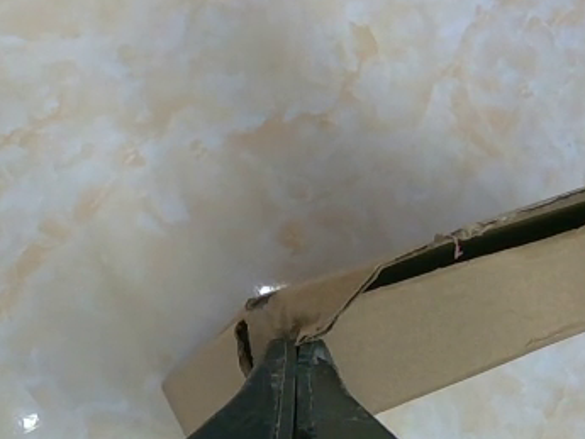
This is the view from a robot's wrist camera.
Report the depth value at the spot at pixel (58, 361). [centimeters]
25.9

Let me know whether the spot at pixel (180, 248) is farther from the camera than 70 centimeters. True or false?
False.

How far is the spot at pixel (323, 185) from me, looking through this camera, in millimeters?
317

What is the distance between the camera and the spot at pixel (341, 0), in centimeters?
34.7

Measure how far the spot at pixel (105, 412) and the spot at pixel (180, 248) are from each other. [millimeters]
75

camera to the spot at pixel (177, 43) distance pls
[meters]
0.311

